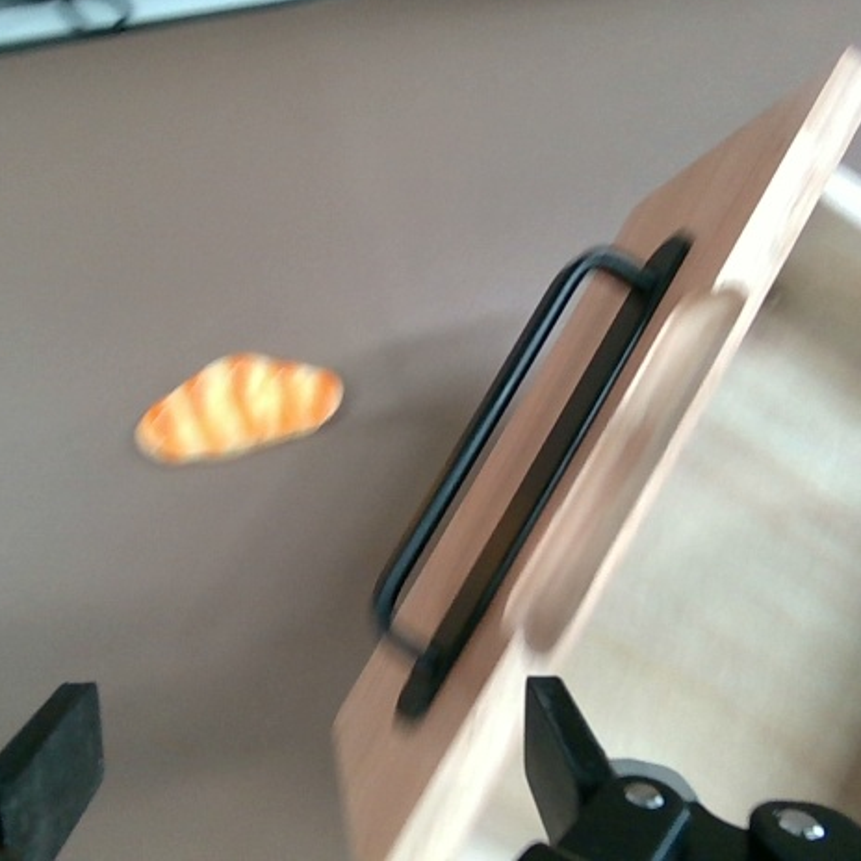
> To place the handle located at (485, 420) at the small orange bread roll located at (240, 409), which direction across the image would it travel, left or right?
left
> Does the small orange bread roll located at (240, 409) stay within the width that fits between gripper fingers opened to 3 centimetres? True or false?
false
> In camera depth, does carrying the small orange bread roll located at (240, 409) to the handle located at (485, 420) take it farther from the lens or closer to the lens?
closer
